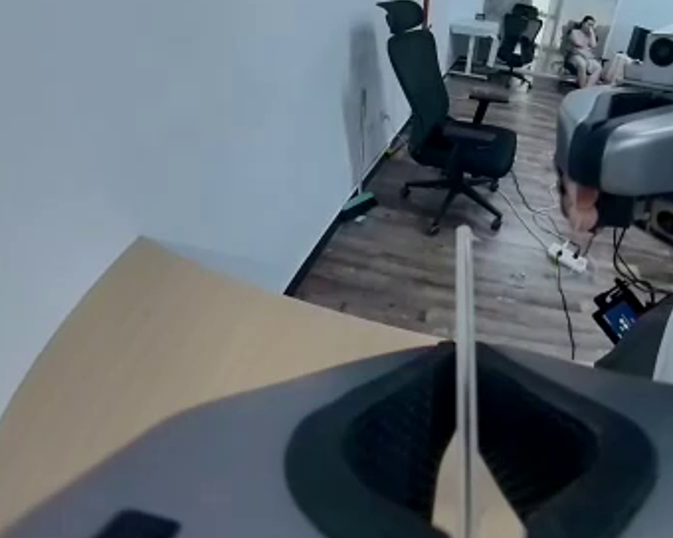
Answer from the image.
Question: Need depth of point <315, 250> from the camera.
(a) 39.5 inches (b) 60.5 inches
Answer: (b)

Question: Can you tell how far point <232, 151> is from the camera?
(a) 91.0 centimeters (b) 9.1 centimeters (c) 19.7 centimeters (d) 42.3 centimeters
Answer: (a)

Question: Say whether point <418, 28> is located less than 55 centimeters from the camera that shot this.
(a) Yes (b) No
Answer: (b)

